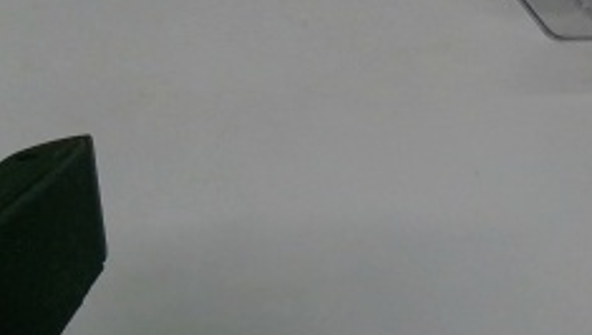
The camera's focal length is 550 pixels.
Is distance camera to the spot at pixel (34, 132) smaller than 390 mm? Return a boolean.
true
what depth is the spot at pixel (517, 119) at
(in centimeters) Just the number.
24.8
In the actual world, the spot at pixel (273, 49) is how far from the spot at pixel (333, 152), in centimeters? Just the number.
6.2
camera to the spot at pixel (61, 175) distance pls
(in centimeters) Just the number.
7.9
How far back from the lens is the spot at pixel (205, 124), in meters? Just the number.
0.213
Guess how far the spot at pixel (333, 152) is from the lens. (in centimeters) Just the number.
21.6
